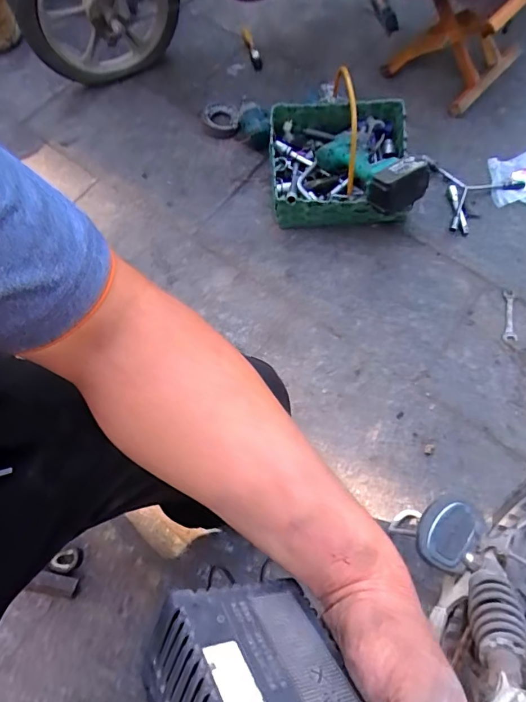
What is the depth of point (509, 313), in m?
0.941
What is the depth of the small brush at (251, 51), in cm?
125.6
